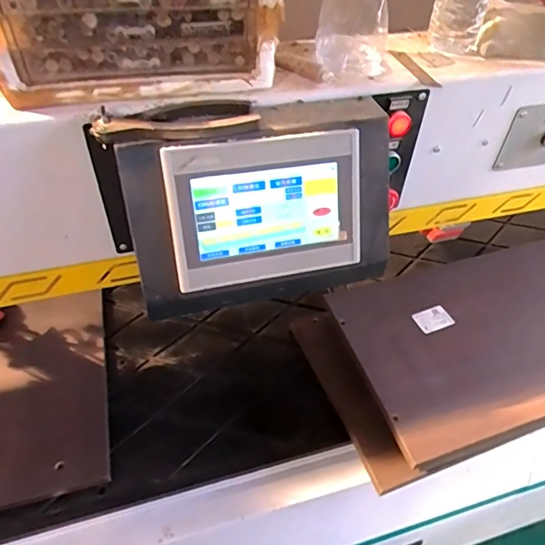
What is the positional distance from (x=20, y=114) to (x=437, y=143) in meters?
0.486

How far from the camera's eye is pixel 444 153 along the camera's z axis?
61.6 cm

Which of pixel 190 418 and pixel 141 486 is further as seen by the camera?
pixel 190 418

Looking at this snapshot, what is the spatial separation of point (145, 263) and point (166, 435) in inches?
13.97

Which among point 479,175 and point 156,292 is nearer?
point 156,292

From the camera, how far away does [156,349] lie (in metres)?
0.820

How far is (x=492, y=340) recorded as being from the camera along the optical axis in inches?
29.85

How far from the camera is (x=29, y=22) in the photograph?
411 mm

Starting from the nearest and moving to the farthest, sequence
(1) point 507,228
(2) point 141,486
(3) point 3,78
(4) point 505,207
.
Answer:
1. (3) point 3,78
2. (2) point 141,486
3. (4) point 505,207
4. (1) point 507,228

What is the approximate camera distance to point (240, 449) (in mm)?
716

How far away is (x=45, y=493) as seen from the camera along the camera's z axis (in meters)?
0.645

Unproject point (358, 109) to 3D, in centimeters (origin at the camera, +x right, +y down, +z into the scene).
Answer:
(9.3, -17.4, 48.8)

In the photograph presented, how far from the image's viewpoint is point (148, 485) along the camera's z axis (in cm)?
66.3

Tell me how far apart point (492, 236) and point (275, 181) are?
0.776 meters

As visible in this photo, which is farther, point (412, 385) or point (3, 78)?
point (412, 385)

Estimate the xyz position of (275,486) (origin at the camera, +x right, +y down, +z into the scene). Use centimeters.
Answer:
(0.4, 31.4, 70.3)

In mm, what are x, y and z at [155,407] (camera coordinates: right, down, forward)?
(-184, 211, 747)

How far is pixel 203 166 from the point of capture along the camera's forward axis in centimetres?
44.7

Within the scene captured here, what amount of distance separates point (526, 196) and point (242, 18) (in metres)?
0.534

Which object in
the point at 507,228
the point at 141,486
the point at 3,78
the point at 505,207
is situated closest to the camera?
the point at 3,78

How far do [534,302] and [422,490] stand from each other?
0.364m

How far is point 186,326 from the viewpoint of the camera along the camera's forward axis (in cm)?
84.5

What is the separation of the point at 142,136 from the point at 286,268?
0.659ft
